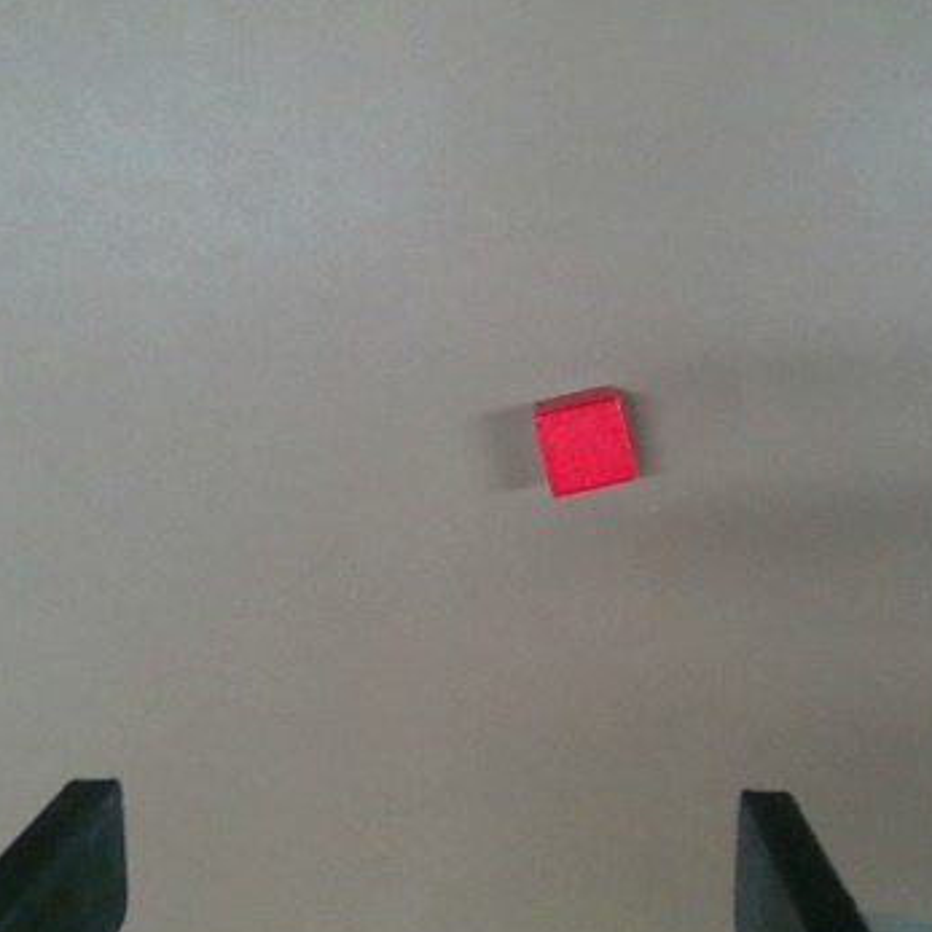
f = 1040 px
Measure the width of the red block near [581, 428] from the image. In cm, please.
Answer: Roughly 5.0 cm.
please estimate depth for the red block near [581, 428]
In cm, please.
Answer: Roughly 58.8 cm.
